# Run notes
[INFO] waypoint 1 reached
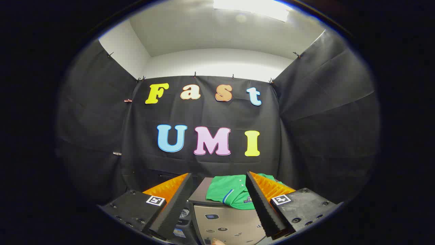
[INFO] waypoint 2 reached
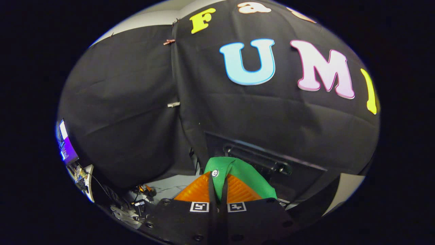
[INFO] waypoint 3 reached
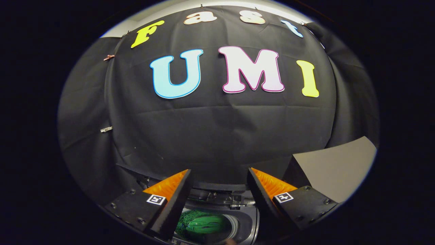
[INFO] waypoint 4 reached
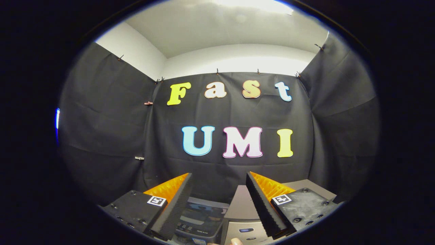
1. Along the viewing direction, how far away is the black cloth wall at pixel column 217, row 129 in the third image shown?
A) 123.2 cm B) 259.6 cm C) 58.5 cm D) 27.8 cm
C
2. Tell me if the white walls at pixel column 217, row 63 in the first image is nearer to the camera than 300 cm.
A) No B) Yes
B
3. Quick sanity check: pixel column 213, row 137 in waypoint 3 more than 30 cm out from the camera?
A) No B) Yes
B
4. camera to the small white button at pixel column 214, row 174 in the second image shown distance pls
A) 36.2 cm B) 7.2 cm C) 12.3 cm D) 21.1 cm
C
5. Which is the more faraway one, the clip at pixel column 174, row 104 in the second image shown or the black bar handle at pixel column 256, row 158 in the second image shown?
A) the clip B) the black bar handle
A
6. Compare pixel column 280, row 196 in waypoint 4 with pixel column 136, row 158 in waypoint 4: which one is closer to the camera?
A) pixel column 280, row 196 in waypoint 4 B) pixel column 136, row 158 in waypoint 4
A
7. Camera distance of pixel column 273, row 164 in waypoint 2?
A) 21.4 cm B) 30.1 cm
A
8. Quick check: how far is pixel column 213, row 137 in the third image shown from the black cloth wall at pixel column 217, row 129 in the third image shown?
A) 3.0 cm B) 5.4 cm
B
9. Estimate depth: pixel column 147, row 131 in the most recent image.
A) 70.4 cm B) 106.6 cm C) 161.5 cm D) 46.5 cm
B
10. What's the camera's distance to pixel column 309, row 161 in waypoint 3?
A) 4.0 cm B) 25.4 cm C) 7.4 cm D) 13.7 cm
D
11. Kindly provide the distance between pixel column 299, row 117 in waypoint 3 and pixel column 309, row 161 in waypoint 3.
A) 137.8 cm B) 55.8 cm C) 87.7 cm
B
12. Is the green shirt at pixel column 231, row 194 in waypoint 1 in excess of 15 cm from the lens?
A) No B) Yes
B
